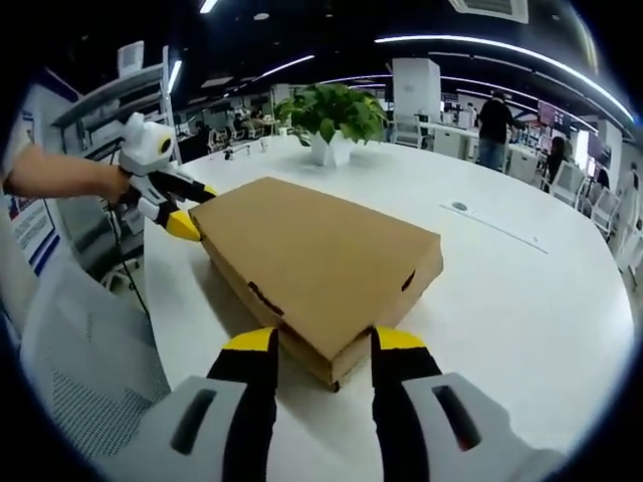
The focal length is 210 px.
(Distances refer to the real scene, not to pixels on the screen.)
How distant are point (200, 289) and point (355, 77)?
6863 millimetres

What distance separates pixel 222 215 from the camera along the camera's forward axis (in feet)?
0.773

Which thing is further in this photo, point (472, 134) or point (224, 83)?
point (224, 83)

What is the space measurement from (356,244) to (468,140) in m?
3.501

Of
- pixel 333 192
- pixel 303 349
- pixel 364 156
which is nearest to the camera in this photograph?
pixel 303 349

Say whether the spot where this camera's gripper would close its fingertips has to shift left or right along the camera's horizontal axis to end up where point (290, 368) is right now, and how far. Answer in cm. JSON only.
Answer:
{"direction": "left", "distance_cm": 4.1}

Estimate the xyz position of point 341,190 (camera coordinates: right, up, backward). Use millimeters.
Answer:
(47, 117, -516)

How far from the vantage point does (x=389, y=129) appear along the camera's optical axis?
390.3 centimetres

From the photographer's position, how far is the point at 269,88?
540.5 cm

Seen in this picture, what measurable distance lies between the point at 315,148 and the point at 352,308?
67.8 centimetres

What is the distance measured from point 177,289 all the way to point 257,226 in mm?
194

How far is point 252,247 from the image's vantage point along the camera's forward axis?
174 millimetres

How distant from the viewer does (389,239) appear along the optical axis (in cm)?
16.7

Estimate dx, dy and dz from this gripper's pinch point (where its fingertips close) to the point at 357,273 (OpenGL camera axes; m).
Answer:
(0.012, 0.031, -0.011)

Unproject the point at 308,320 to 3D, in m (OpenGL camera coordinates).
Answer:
(-0.007, -0.046, -0.111)

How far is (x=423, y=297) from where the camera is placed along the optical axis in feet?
0.751

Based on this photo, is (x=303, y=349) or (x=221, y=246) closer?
(x=303, y=349)

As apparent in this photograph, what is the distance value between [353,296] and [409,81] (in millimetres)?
5921

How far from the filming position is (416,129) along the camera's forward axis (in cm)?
269.6

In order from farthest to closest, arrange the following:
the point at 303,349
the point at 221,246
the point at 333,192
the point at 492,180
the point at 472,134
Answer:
1. the point at 472,134
2. the point at 492,180
3. the point at 333,192
4. the point at 221,246
5. the point at 303,349

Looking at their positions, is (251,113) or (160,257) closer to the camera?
(160,257)

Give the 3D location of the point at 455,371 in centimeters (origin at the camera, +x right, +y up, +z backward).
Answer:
(13.0, -13.1, -14.5)

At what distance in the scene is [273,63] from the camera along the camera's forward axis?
4.215m

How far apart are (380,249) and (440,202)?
14.78 inches

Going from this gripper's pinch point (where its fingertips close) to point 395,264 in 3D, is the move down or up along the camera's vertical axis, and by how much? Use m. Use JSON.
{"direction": "up", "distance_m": 0.036}

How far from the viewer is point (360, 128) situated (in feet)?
1.968

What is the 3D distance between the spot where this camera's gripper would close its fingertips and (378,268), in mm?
45
